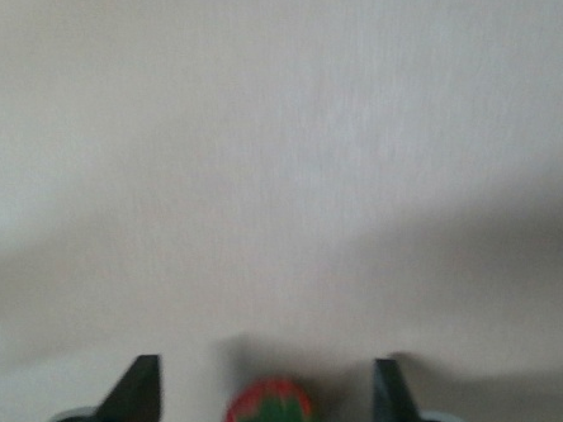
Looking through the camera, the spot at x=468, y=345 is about 14.3 centimetres away.
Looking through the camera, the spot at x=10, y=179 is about 21.2 centimetres away.
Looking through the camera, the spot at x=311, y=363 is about 16.3 centimetres away.
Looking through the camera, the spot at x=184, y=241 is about 17.9 centimetres away.
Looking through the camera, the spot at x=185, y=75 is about 17.4 centimetres away.
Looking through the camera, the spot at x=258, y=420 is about 15.2 centimetres away.
